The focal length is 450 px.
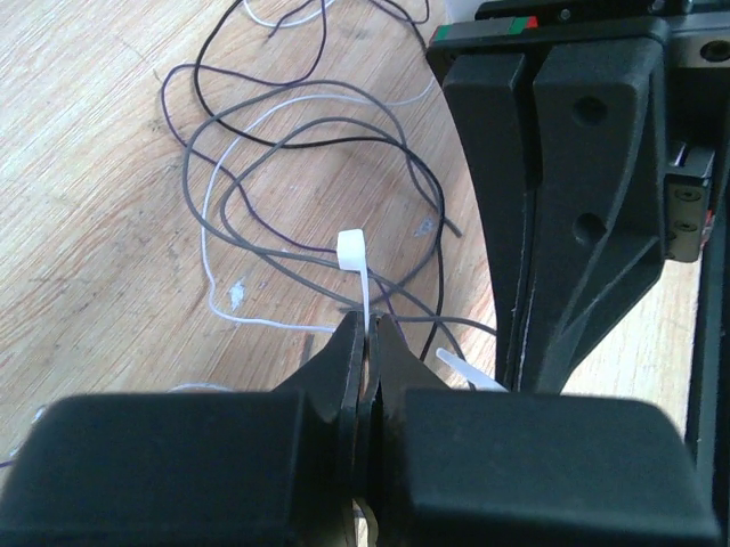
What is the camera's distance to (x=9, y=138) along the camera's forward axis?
0.884 ft

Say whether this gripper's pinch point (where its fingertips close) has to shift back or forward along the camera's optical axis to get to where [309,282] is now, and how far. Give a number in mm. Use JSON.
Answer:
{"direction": "forward", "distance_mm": 99}

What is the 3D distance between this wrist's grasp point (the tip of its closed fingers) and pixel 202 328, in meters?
0.115

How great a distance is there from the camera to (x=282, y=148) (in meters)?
0.285

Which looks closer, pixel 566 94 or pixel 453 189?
pixel 566 94

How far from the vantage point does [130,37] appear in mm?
313

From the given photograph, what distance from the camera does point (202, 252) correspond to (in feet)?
0.822

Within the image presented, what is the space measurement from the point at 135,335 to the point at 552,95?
217mm

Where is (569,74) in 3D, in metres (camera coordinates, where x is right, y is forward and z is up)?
(0.045, 0.097, 0.044)

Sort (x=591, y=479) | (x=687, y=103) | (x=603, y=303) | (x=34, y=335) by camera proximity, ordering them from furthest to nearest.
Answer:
(x=34, y=335), (x=603, y=303), (x=687, y=103), (x=591, y=479)

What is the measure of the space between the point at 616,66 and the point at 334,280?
0.179 meters

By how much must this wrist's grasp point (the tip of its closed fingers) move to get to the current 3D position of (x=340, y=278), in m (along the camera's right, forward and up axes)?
(-0.008, 0.102, 0.016)

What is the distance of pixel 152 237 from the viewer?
0.251 meters

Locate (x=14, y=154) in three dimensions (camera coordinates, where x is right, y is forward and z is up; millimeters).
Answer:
(-211, 265, 73)

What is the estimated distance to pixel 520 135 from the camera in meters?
0.115

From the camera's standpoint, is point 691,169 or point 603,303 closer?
point 691,169

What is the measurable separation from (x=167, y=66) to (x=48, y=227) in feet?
0.447

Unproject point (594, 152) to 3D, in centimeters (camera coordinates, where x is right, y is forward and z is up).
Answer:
(5.4, 10.4, 2.9)

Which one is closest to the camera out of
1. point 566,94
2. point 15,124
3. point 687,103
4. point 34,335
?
point 566,94

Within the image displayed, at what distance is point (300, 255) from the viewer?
0.254m

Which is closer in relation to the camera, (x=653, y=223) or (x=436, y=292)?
(x=653, y=223)

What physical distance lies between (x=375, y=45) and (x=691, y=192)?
0.871ft

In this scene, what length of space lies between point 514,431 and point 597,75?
3.54 inches

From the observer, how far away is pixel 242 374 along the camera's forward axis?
225mm

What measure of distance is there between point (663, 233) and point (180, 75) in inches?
11.81

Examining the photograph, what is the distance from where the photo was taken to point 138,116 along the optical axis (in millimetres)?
285

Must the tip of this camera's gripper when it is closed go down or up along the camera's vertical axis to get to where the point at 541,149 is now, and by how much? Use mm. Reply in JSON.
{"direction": "up", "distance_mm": 50}
